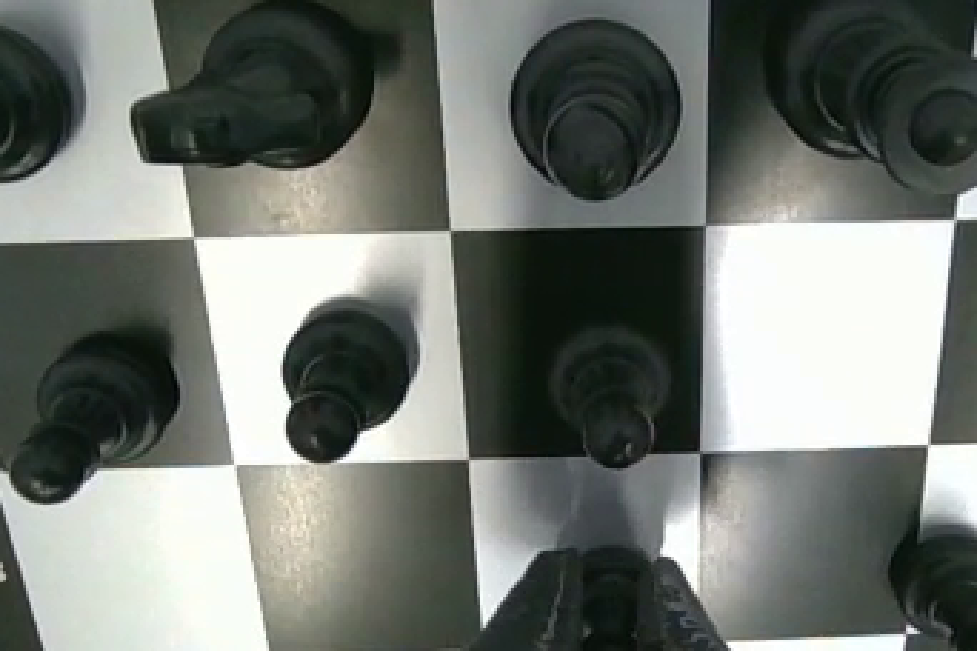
(1) gripper aperture needed for the black pawn seen at (107,401)?
Solution: about 0.6 in
(2) Compute the depth of the black pawn seen at (107,401) in camera coordinates.
Solution: about 5.4 in
